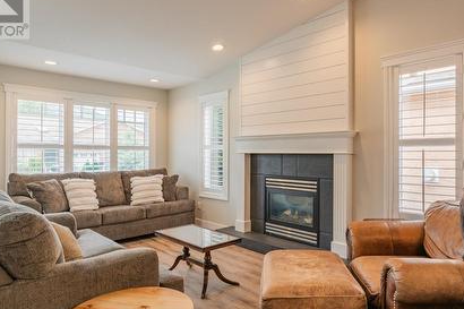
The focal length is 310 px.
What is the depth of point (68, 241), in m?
1.92
